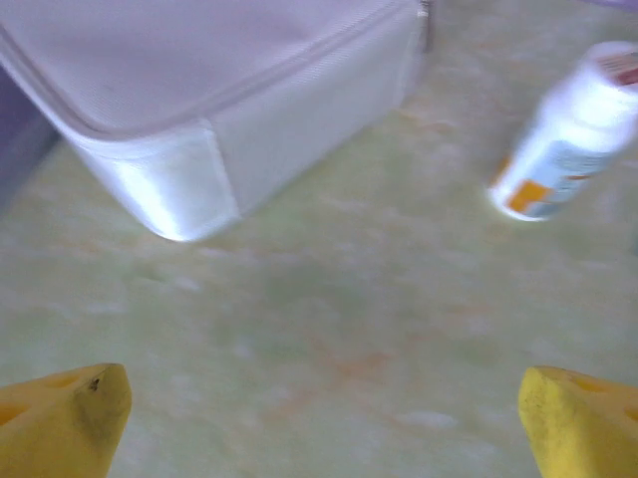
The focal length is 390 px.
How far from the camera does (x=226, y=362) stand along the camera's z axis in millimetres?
220

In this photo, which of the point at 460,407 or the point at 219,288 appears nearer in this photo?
the point at 460,407

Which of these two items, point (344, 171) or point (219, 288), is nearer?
point (219, 288)

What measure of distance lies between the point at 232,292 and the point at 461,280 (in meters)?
0.14

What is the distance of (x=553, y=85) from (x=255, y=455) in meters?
0.36

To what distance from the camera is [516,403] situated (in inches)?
8.36

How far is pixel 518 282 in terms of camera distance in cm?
24.6

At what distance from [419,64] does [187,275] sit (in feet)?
0.79

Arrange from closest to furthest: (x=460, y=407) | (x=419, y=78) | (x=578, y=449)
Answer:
(x=578, y=449) < (x=460, y=407) < (x=419, y=78)

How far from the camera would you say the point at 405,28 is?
25.2 centimetres

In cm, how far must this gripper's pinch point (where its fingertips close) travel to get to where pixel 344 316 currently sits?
14.1

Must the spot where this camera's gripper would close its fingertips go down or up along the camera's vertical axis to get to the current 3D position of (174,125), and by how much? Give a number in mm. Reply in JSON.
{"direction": "up", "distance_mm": 83}

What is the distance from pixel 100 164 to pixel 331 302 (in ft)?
0.49

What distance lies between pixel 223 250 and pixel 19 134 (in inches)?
8.07

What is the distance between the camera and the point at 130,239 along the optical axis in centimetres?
25.6

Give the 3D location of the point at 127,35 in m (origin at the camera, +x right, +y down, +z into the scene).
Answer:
(-0.104, -0.111, 0.211)

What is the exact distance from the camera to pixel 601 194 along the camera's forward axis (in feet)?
0.92

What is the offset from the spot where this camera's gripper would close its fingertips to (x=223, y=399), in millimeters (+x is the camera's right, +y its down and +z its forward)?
(-53, 58, 116)

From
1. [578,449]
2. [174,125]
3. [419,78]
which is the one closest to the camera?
[578,449]

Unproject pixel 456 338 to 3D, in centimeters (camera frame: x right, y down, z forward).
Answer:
(8.0, 5.8, 22.9)

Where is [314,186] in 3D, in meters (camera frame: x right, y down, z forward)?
(-0.003, -0.037, 0.278)

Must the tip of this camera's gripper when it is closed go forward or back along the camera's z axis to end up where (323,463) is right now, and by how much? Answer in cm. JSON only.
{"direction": "forward", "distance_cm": 10.2}

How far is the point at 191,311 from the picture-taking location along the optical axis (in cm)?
23.4

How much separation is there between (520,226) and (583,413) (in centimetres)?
21.6

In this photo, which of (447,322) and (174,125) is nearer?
(174,125)

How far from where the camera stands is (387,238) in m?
0.26

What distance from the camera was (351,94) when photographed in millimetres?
263
